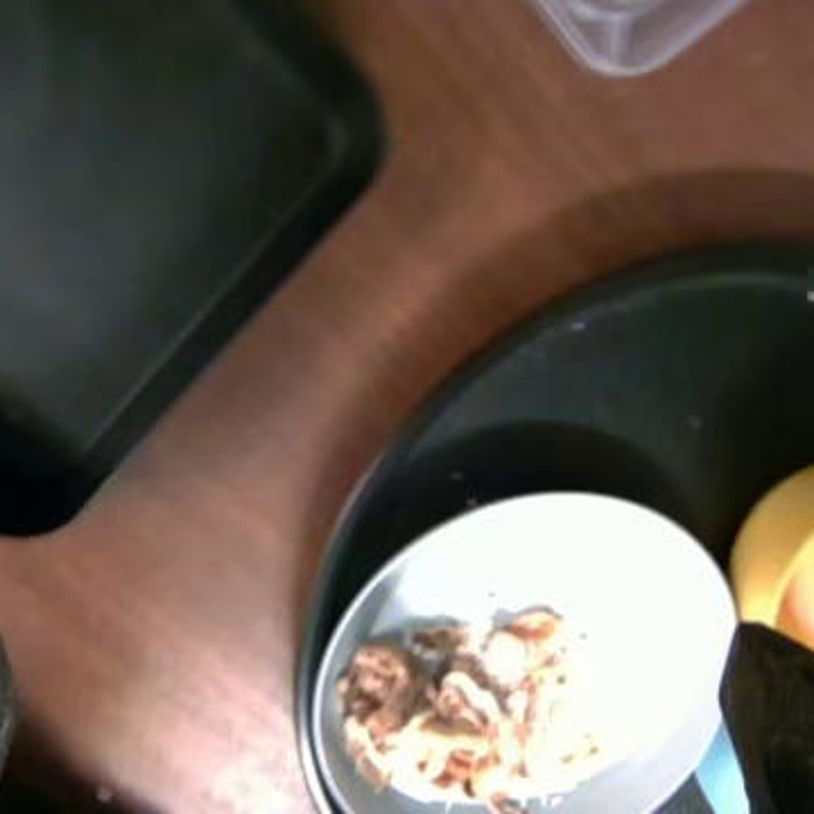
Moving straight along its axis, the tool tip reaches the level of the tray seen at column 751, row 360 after 21.1 cm.
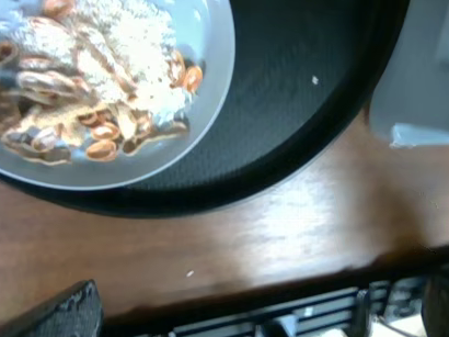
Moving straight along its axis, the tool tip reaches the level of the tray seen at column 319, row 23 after 24.0 cm.
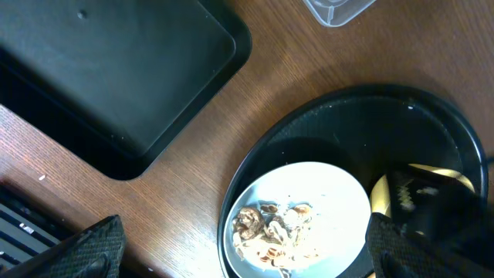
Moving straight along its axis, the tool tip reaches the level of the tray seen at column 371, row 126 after 20.8 cm.
